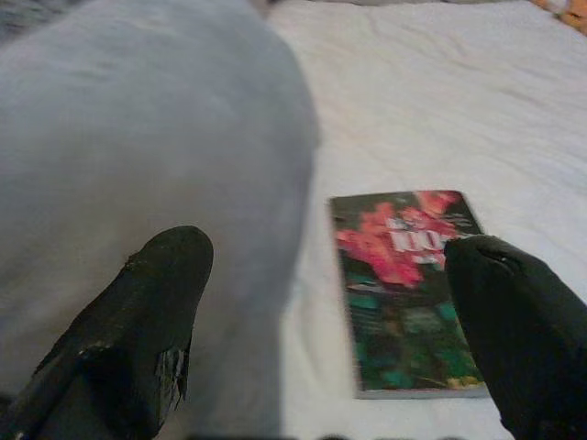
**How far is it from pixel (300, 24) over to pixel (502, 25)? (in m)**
Looks like 0.454m.

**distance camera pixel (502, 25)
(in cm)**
It's about 83.5cm away.

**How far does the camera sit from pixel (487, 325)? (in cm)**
About 8.0cm from the camera.

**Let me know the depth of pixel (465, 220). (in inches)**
About 14.9in from the camera.

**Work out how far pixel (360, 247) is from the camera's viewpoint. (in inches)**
Pixel (360, 247) sits about 14.1in away.

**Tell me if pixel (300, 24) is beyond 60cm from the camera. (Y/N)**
Y

